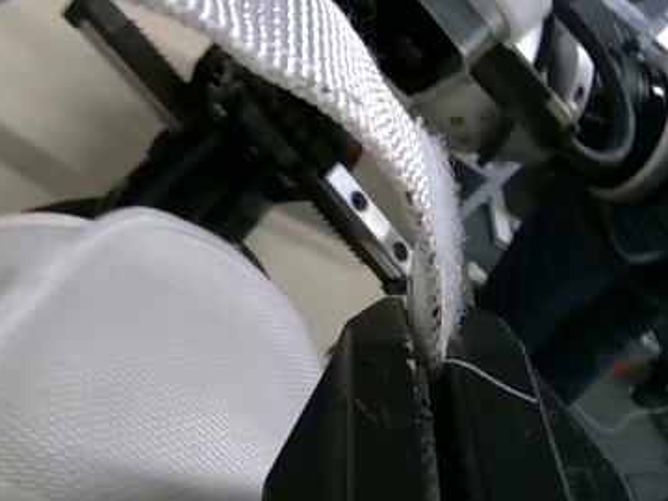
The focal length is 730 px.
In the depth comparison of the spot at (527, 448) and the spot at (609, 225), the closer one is the spot at (527, 448).
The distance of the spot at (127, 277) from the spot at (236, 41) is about 8.4 cm.
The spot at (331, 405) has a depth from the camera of 6.7 cm.
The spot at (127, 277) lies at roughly 13.9 cm from the camera.
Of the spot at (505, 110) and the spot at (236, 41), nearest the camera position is the spot at (236, 41).
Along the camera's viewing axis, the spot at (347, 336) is 7.6 cm out.
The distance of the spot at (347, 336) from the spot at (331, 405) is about 1.0 cm.
